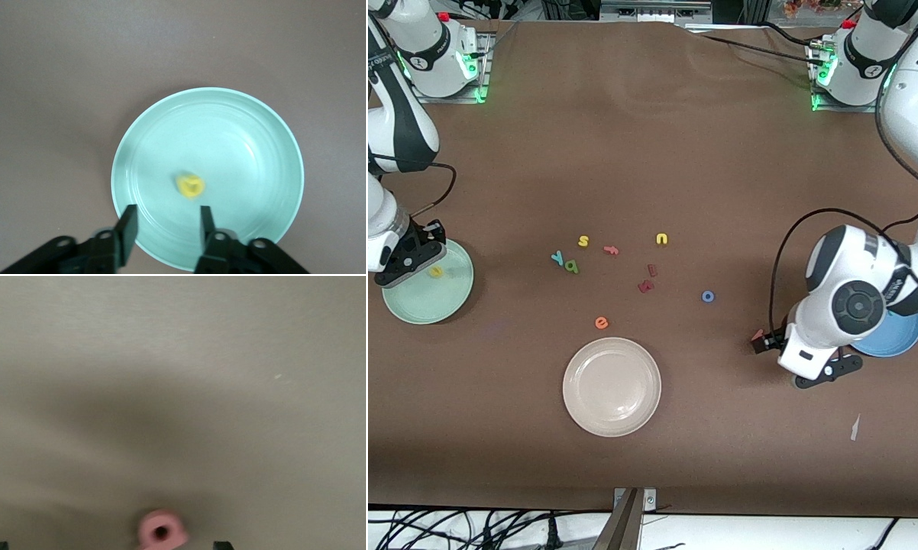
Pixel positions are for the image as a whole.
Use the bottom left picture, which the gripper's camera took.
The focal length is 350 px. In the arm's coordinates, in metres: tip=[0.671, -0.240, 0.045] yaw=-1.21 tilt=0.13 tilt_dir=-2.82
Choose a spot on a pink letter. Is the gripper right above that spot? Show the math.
Pink letter: pixel (159, 533)
Where the gripper would land: (117, 500)
Gap right in the picture ~ 0.026 m
Gap up in the picture ~ -0.022 m
Picture right, in the arm's axes = (cos(yaw), sin(yaw)) = (cos(-1.21), sin(-1.21)) = (0.353, -0.936)
Picture up, in the arm's axes = (-sin(yaw), cos(yaw)) = (0.936, 0.353)
Move = gap right * picture right + gap up * picture up = 0.026 * (0.353, -0.936) + (-0.022) * (0.936, 0.353) = (-0.011, -0.032) m
Goal = tip + move = (0.671, -0.240) + (-0.011, -0.032) = (0.660, -0.272) m
Length of the move = sqrt((-0.011)**2 + (-0.032)**2) = 0.034 m
Lined up (within 0.02 m)? 0.034 >= 0.02, so no
